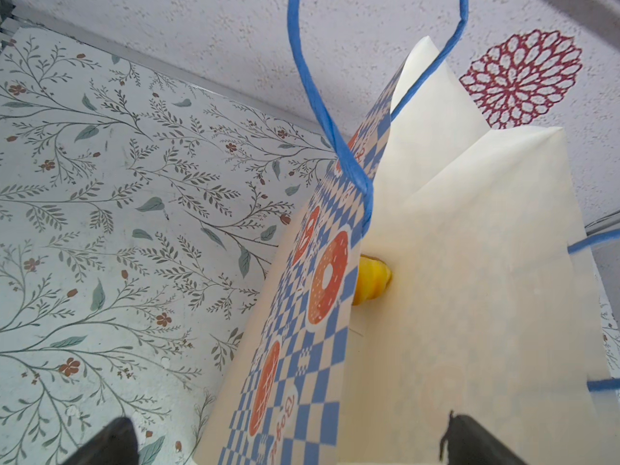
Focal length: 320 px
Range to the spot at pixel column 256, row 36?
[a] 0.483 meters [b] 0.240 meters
[a]
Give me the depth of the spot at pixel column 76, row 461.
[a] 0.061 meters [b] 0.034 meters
[a]
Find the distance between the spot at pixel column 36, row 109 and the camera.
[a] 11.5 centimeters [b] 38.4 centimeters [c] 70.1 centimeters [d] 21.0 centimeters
[b]
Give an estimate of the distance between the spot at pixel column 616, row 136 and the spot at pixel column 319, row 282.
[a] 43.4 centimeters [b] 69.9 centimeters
[b]
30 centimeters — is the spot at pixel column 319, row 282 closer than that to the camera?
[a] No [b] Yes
[b]
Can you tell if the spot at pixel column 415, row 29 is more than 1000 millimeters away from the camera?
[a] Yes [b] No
[b]
